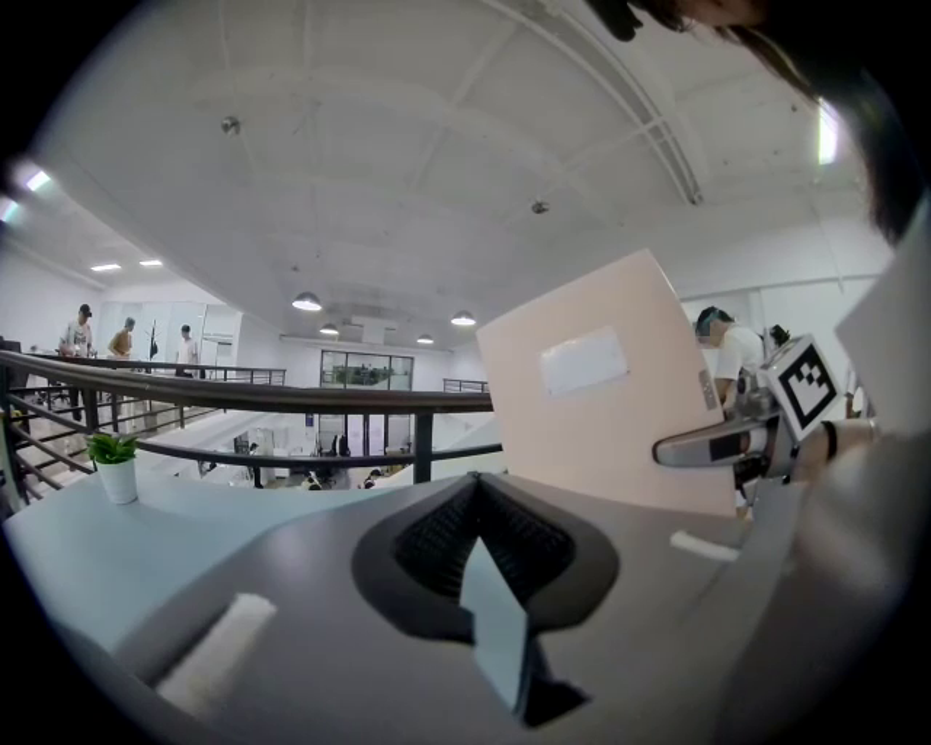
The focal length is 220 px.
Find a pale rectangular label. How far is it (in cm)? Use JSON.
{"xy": [582, 363], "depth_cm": 22.6}
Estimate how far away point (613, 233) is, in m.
2.692
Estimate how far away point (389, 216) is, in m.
2.797
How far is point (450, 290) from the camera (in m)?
4.837
